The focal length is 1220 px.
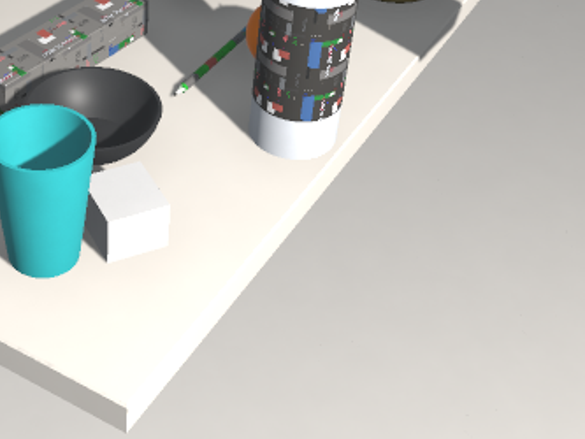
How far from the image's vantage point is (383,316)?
207.3 centimetres

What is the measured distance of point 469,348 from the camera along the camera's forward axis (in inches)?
80.40

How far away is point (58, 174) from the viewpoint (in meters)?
0.815

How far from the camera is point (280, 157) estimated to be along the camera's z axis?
102.4 centimetres
